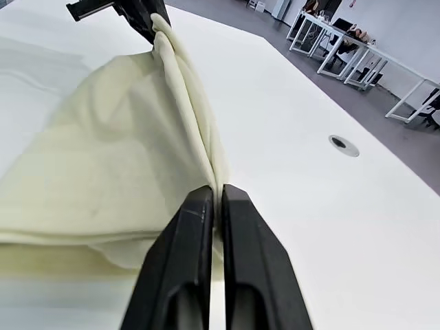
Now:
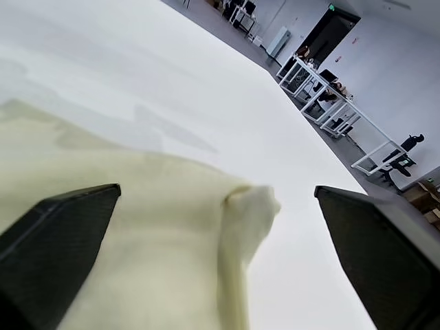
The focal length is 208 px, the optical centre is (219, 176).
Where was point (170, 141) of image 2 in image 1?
hidden
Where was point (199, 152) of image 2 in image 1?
hidden
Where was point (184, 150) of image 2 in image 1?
hidden
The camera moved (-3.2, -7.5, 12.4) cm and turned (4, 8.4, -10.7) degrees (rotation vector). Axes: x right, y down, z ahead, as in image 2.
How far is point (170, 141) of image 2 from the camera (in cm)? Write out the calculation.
Same point in image 1: hidden, so can't triangulate
Depth ≈ 18.7 cm
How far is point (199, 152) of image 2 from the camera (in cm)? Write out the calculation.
Same point in image 1: hidden, so can't triangulate
Depth ≈ 20.0 cm
